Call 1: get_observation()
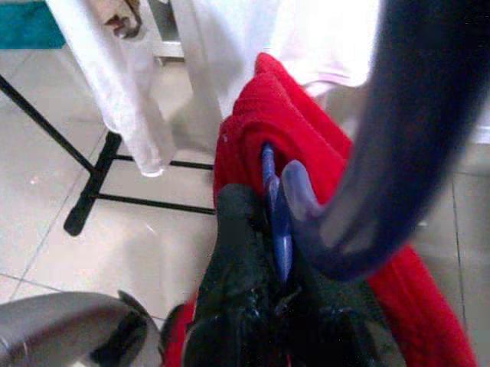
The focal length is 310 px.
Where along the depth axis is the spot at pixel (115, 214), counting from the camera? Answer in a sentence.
The z-distance from the camera to the spot at pixel (115, 214) is 88.1 centimeters.
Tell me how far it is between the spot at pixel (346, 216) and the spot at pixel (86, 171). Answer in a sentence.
The actual distance between the spot at pixel (346, 216) and the spot at pixel (86, 171) is close to 106.3 centimeters.
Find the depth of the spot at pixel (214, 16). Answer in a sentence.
Measured from the camera, the spot at pixel (214, 16) is 39.9 centimeters away.
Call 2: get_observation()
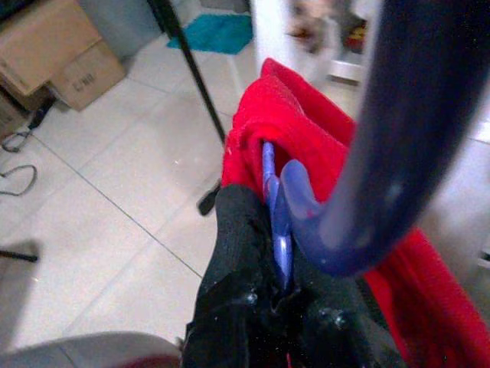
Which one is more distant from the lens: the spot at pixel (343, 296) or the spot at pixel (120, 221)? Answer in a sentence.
Checking the spot at pixel (343, 296) against the spot at pixel (120, 221), the farther from the camera turns out to be the spot at pixel (120, 221).
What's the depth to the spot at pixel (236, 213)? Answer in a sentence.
The estimated depth of the spot at pixel (236, 213) from the camera is 7.4 centimeters.
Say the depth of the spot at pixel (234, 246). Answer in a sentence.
The spot at pixel (234, 246) has a depth from the camera of 6.5 centimeters.
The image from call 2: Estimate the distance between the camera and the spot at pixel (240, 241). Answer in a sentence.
The distance from the camera to the spot at pixel (240, 241) is 6.6 centimeters.
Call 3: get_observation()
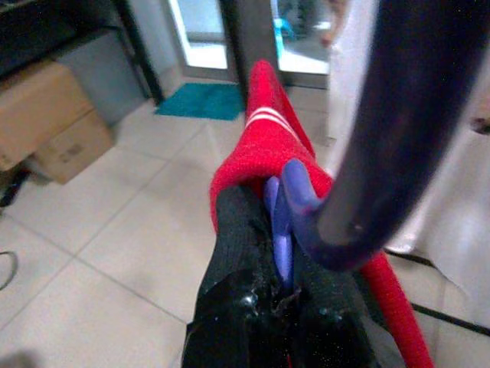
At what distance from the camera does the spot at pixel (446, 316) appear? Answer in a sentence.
Looking through the camera, the spot at pixel (446, 316) is about 73.6 centimeters away.
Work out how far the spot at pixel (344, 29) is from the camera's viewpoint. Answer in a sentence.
From the look of it, the spot at pixel (344, 29) is 48.1 centimeters from the camera.
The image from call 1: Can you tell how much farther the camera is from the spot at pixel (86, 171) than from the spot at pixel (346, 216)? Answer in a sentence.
The range offset of the spot at pixel (86, 171) beyond the spot at pixel (346, 216) is 92.1 centimeters.
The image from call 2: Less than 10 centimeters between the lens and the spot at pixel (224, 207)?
Yes.
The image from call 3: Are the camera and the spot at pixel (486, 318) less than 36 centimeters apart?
No.
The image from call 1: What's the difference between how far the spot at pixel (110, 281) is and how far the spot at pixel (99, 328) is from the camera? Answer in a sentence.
The additional distance from the camera to the spot at pixel (110, 281), beyond the spot at pixel (99, 328), is 41.6 centimeters.
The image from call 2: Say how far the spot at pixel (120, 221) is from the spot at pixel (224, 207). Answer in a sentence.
The estimated distance from the spot at pixel (224, 207) to the spot at pixel (120, 221) is 105.1 centimeters.
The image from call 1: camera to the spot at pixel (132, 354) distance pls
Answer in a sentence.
The depth at the spot at pixel (132, 354) is 40.9 centimeters.
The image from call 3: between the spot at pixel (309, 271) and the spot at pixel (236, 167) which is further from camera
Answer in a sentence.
Comparing the spot at pixel (236, 167) and the spot at pixel (309, 271), the more distant object is the spot at pixel (236, 167).
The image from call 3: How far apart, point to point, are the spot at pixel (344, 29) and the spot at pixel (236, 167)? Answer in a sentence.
distance from the spot at pixel (344, 29) to the spot at pixel (236, 167) is roughly 48.2 centimeters
